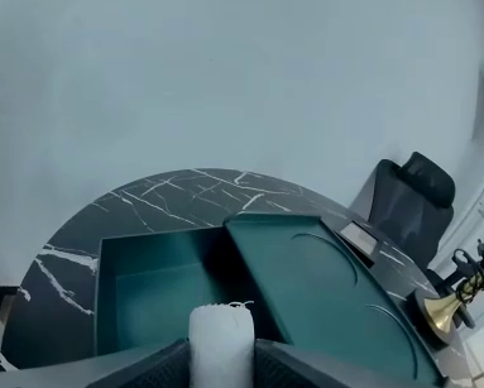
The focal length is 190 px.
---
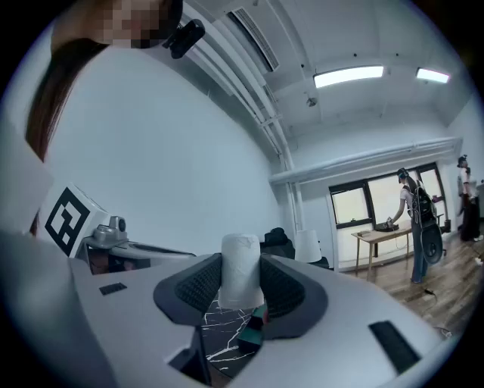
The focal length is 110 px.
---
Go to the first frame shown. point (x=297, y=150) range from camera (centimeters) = 73.6
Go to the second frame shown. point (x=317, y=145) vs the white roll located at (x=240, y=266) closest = white roll located at (x=240, y=266)
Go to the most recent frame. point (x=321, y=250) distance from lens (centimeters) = 190.2
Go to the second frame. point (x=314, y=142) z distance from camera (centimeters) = 214.9
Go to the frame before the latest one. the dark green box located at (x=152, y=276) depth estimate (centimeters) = 16.8
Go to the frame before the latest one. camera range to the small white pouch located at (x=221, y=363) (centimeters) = 7.4
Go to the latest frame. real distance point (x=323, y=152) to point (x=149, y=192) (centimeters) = 282.8
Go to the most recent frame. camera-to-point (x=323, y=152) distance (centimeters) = 200.5
